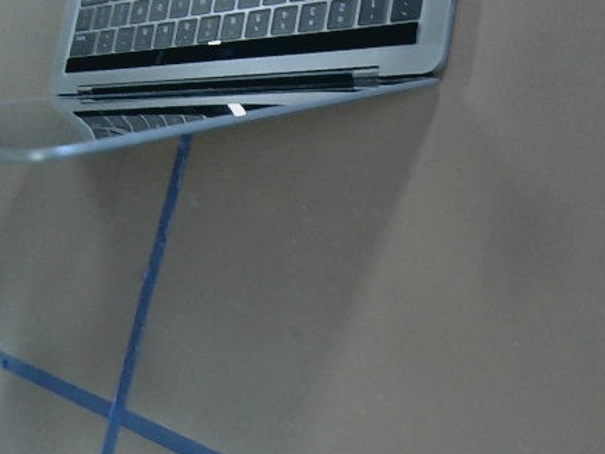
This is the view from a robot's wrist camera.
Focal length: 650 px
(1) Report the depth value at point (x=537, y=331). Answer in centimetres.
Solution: 26cm
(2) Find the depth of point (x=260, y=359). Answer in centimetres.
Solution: 33cm
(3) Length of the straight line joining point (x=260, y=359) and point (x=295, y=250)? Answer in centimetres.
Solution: 6cm
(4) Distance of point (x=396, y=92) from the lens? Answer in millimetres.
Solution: 315mm
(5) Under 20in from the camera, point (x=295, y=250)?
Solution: yes
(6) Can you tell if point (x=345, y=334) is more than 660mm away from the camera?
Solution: no
